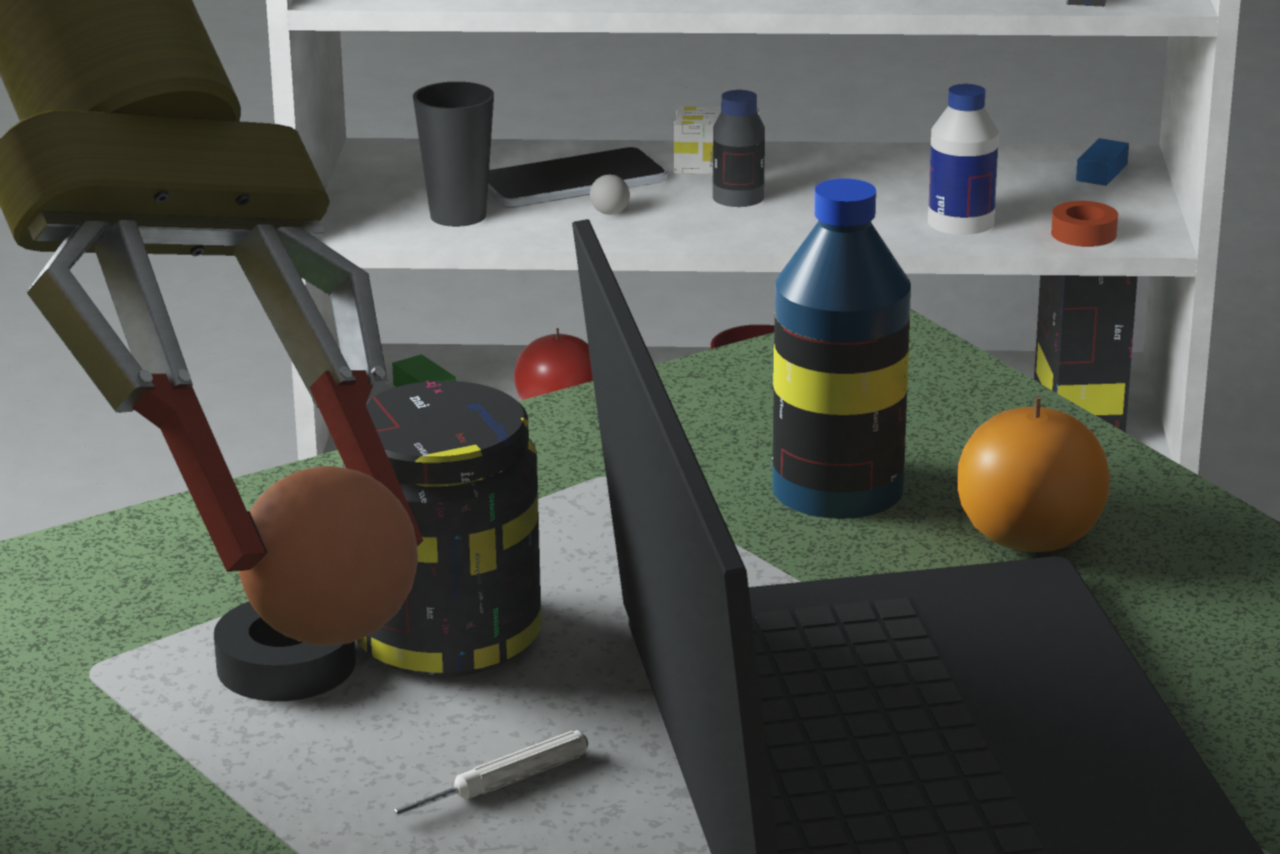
range the bottle located at (841, 363) to point (610, 558): 0.5 feet
range delta the laptop located at (878, 674) minus the ball located at (331, 556): 1.3 feet
depth order point (1170, 801) vs the bottle located at (841, 363) - farther: the bottle located at (841, 363)
the jar located at (463, 526) camera distance: 4.1 feet
Euclidean the laptop located at (878, 674)–the ball located at (331, 556): 1.5 feet
deeper object, point (558, 23) vs point (610, 558): point (558, 23)
farther from camera (point (953, 65) vs point (40, 18)): point (953, 65)
depth to point (651, 538): 3.8 feet
